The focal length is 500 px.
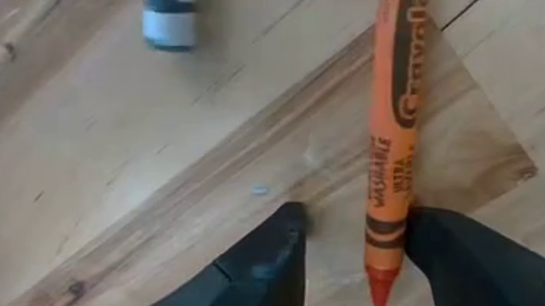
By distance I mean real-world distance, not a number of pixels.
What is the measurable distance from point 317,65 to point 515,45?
0.033 metres

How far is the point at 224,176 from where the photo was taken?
0.330ft

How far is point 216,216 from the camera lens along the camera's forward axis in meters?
0.105

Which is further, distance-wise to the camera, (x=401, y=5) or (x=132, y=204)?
(x=132, y=204)

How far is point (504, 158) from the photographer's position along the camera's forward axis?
8.6 cm

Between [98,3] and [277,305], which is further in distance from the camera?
[98,3]

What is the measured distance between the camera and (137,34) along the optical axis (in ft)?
0.301

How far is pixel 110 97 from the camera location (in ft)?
0.323

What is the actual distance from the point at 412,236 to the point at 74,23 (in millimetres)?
76

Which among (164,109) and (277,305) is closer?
(277,305)

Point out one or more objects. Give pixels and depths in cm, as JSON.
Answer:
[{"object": "orange crayon", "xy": [395, 92], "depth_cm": 8.1}]

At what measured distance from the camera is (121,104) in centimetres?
9.9

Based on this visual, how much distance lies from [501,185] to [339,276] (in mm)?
39

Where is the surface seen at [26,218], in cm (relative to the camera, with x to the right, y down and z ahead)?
(-5.4, 1.4, 11.6)

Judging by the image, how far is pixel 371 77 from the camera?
86 millimetres

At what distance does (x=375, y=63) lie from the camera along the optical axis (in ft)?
0.269

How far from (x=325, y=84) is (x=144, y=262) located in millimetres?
59

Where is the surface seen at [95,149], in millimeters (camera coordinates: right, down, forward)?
(-35, -1, 104)
